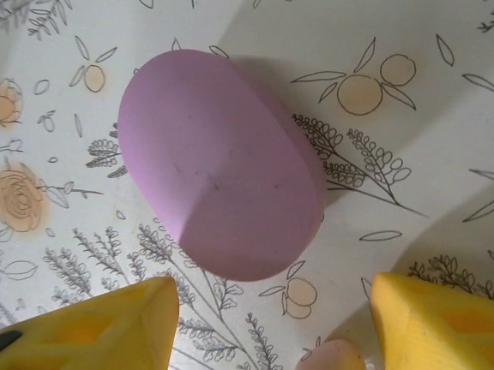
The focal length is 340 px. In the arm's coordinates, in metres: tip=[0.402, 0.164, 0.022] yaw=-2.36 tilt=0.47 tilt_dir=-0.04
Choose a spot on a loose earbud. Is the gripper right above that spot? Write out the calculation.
Loose earbud: at (332, 357)
Spot straight below the gripper: (285, 277)
Error right in the image: about 0.016 m
Error up in the image: about -0.017 m
Image right, in the arm's axes = (cos(yaw), sin(yaw)) = (cos(-2.36), sin(-2.36)) = (-0.710, -0.704)
Image up, in the arm's axes = (-sin(yaw), cos(yaw)) = (0.704, -0.710)
Move = error right * image right + error up * image up = 0.016 * (-0.710, -0.704) + (-0.017) * (0.704, -0.710) = (-0.023, 0.001) m
Target = tip + move = (0.402, 0.164) + (-0.023, 0.001) = (0.379, 0.165) m
Length of the move = sqrt((-0.023)^2 + 0.001^2) = 0.023 m
Lined up (within 0.02 m)? 0.023 >= 0.02, so no
